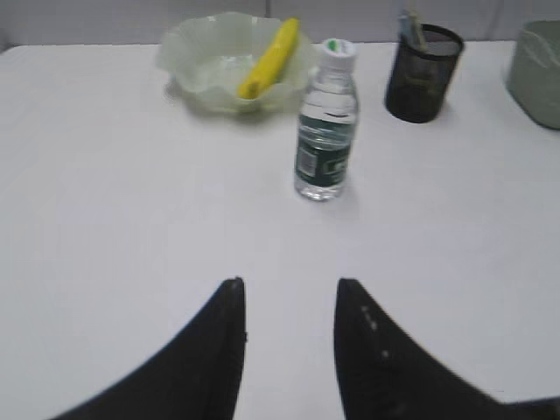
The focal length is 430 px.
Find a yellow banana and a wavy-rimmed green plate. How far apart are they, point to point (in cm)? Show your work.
Yellow banana: at (270, 59), depth: about 58.2 cm
Wavy-rimmed green plate: at (197, 53), depth: about 63.1 cm
Offset across the image: about 11.1 cm
Depth offset = 63.1 - 58.2 = 4.9 cm
Total distance = sqrt(offset across the image^2 + depth offset^2) = sqrt(11.1^2 + 4.9^2) = 12.1 cm
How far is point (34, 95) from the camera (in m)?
0.570
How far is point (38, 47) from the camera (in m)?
0.650
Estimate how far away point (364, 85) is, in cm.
64.2
